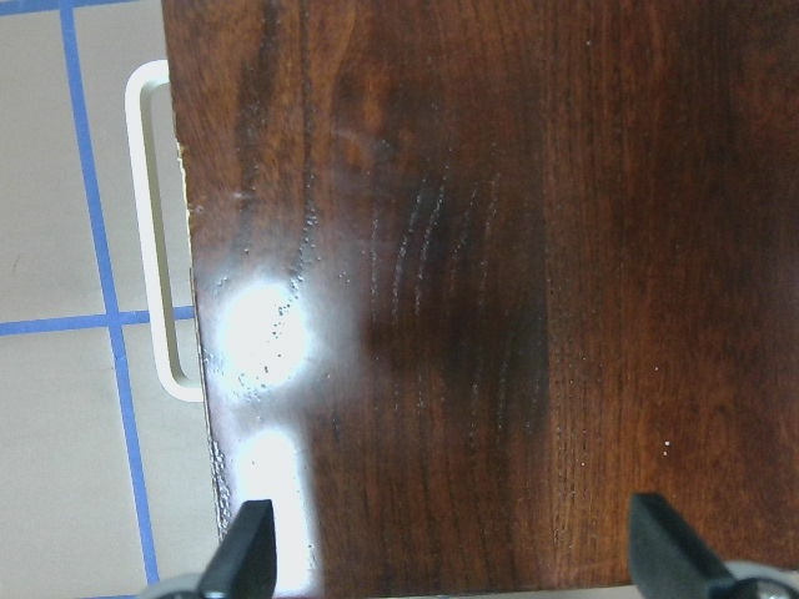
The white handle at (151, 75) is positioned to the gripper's left.
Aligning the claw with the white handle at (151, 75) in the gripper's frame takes 13.3 centimeters left and 15.1 centimeters up.
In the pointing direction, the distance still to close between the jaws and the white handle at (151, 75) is 13.2 centimeters.
